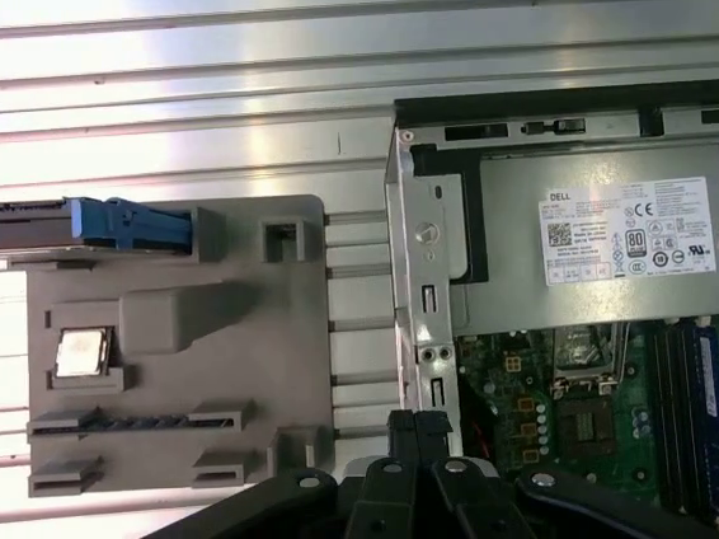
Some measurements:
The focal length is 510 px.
Please identify which of the disk and the small chip is nearest the camera. -> The disk
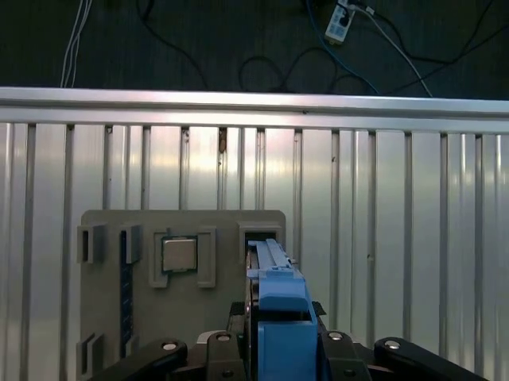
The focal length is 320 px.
Please identify which of the processor chip and the blue side rail is nearest the camera. -> The blue side rail
